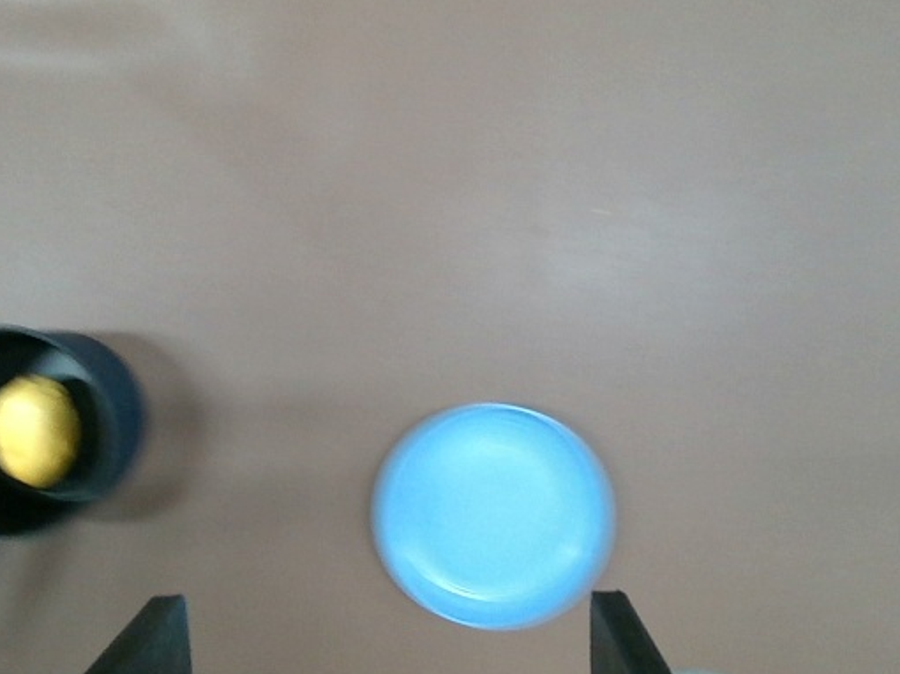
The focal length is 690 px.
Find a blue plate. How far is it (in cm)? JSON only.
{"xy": [495, 503], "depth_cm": 60.7}
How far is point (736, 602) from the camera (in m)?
0.616
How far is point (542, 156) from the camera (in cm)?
59.7
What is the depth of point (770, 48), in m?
0.589
